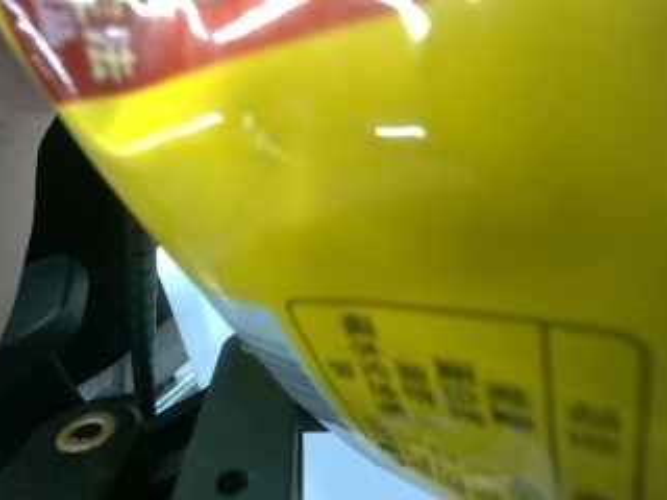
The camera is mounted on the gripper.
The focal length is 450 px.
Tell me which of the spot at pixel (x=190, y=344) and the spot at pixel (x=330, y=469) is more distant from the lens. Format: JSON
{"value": "spot at pixel (x=190, y=344)"}

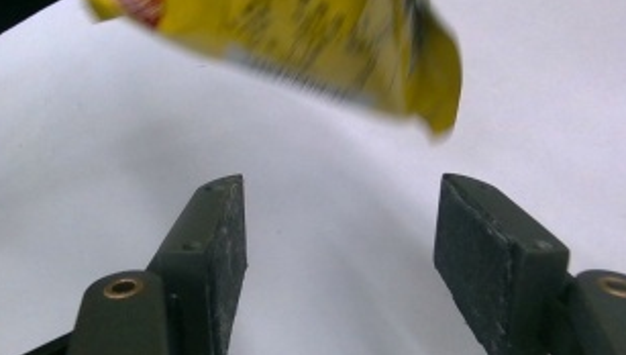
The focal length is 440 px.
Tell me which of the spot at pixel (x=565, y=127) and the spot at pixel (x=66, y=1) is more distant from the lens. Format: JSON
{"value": "spot at pixel (x=66, y=1)"}

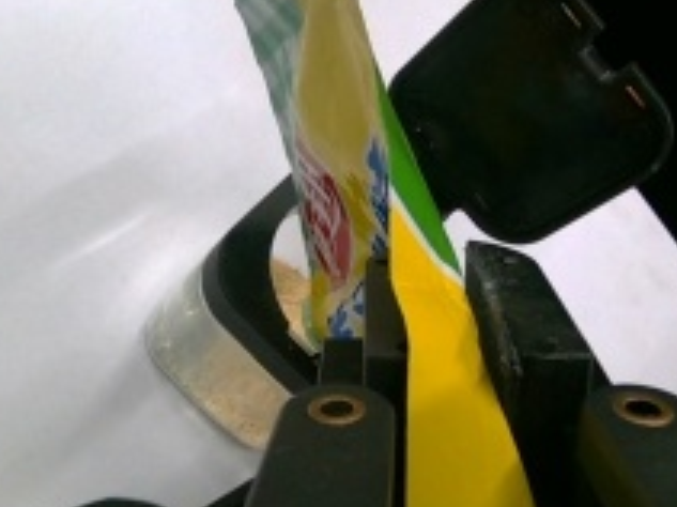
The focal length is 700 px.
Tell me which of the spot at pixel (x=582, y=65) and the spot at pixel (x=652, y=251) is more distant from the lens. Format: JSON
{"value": "spot at pixel (x=652, y=251)"}

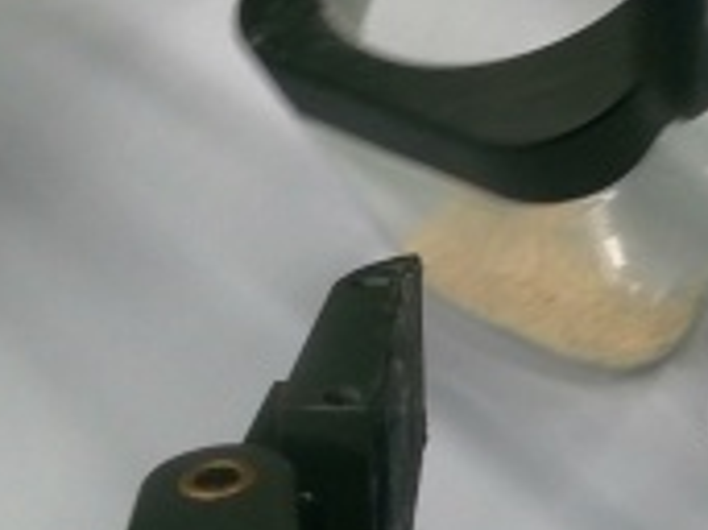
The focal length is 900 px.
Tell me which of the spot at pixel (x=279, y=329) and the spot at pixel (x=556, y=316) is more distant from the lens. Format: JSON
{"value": "spot at pixel (x=279, y=329)"}

